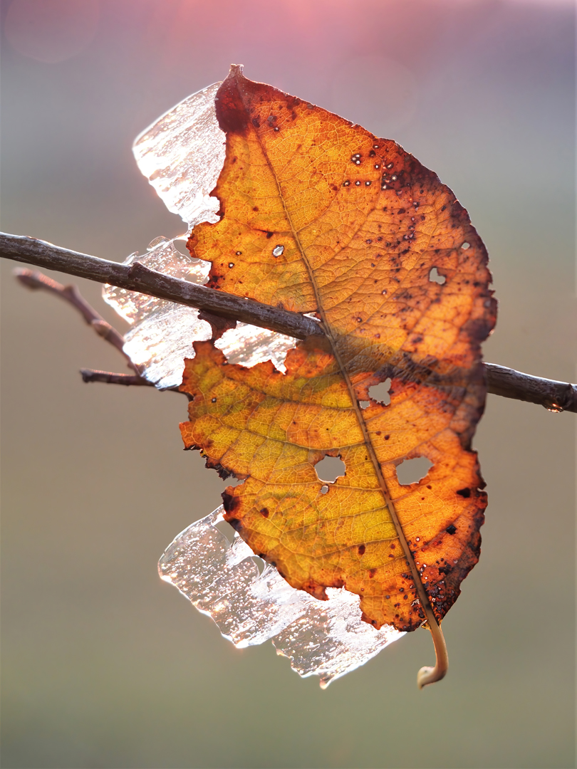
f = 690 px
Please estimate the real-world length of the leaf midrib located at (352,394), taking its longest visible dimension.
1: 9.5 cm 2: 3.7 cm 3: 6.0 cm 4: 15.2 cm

3

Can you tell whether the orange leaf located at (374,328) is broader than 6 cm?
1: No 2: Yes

1

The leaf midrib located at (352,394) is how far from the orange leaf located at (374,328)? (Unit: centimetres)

0.7 cm

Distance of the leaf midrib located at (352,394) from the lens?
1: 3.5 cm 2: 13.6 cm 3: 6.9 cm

3

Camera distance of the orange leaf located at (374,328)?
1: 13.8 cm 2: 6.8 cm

2

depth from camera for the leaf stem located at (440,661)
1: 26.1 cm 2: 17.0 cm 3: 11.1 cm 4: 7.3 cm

4

